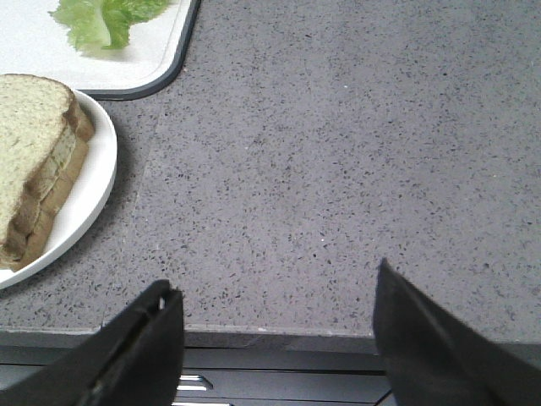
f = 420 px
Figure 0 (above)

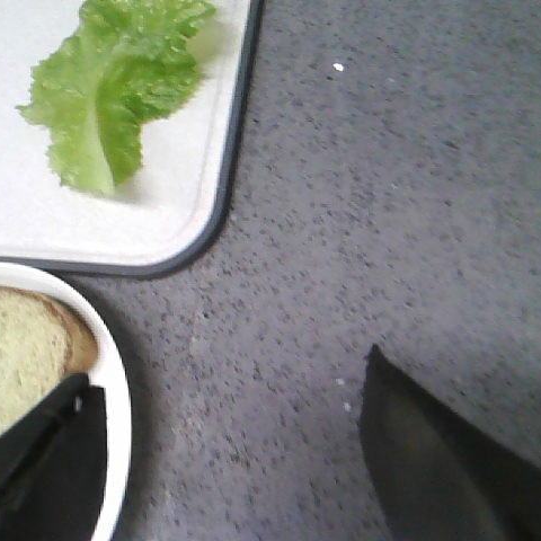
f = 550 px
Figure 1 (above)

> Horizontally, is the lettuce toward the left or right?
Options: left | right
left
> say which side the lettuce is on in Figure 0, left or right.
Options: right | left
left
